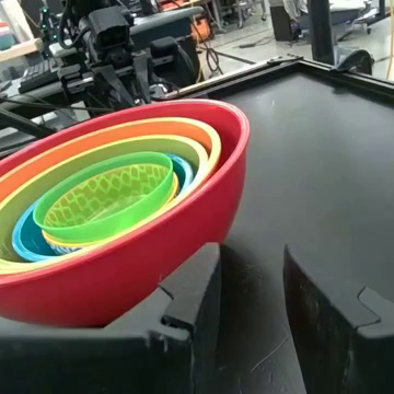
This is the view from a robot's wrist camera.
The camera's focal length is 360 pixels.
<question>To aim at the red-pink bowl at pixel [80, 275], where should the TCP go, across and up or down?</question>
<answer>left: 8.1 centimetres; down: 5.0 centimetres</answer>
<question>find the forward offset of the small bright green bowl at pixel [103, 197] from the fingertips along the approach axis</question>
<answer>23.6 centimetres</answer>
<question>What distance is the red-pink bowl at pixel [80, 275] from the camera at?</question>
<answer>19.0 centimetres</answer>
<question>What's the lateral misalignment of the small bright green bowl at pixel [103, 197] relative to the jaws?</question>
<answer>left: 11.9 centimetres</answer>
